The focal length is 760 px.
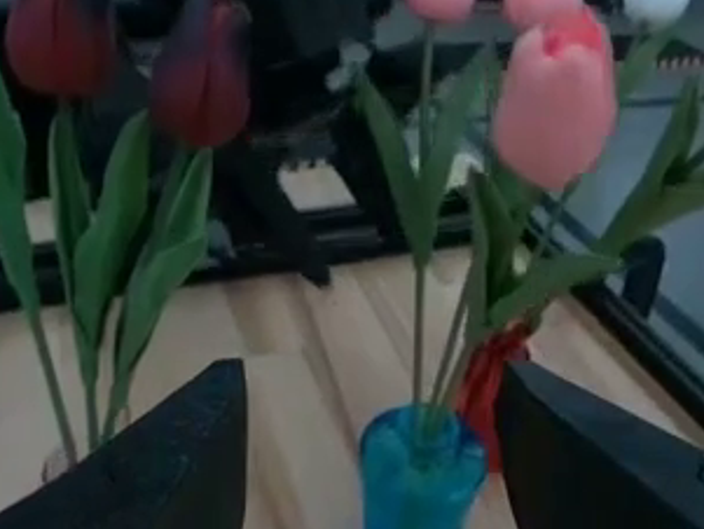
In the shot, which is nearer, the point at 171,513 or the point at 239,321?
the point at 171,513

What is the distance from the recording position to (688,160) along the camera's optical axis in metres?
0.314

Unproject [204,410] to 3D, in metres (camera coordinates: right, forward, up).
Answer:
(-0.017, 0.084, -0.016)

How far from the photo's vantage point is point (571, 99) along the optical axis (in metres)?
0.207

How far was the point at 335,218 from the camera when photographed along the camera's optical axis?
726 mm

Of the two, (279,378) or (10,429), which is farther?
(279,378)

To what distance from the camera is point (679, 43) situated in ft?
12.352

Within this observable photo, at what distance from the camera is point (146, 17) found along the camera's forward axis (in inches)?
14.47

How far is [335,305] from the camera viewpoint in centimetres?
63.9

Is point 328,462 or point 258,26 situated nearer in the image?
point 258,26

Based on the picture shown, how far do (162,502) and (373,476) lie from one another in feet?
1.159

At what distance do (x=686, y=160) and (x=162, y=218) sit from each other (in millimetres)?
211

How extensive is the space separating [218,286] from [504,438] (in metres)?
0.564

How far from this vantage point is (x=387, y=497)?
0.399 m

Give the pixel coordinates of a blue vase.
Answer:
[417, 492]

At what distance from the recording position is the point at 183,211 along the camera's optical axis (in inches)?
11.10

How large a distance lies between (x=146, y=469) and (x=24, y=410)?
1.642 feet

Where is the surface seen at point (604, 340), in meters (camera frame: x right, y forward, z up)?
(0.202, 0.622, -0.061)
